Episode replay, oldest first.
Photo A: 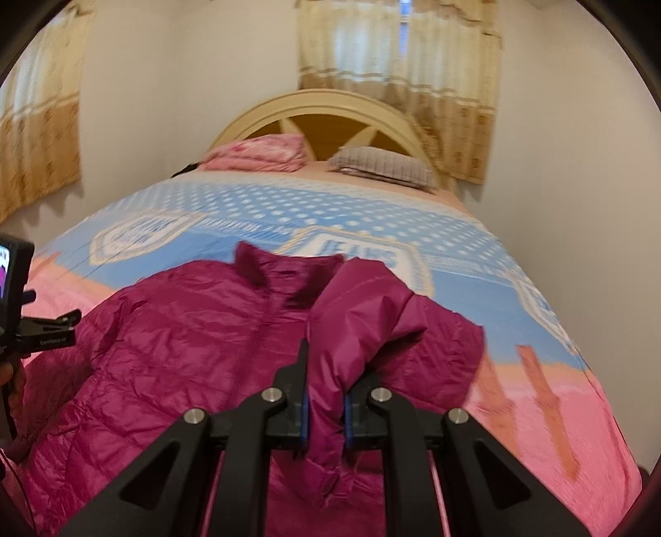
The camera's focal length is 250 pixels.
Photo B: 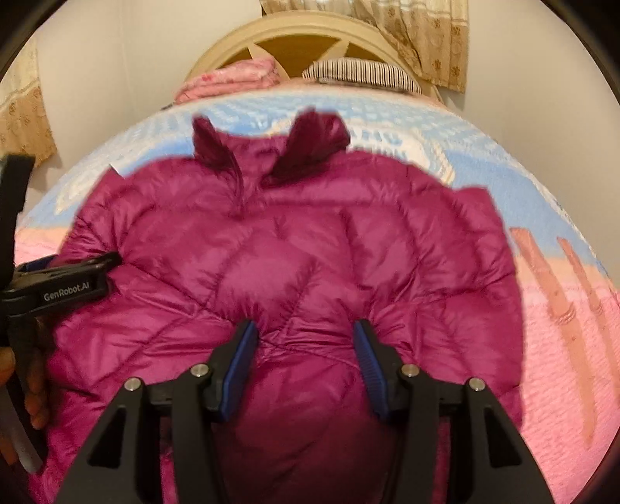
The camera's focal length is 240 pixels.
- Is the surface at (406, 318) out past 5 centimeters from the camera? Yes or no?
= yes
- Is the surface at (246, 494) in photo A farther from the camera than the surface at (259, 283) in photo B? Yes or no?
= no
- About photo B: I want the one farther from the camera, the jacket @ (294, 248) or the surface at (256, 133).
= surface at (256, 133)
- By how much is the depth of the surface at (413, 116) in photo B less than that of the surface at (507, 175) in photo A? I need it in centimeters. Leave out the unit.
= 80.4
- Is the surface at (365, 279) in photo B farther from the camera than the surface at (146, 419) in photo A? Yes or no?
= no
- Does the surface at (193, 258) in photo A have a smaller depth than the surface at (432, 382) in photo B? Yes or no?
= no
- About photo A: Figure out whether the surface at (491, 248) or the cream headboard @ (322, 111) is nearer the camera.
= surface at (491, 248)
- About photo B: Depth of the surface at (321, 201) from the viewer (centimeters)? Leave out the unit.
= 18.9
